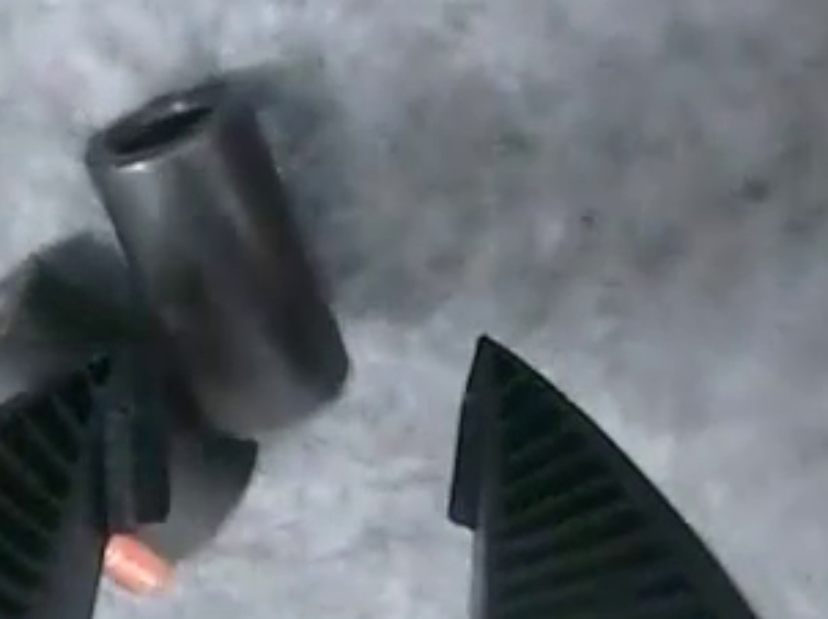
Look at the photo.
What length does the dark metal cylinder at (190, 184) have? Roughly 0.038 metres
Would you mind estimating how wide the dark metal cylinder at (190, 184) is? Roughly 0.017 metres
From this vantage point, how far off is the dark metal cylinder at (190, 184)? Roughly 0.122 metres
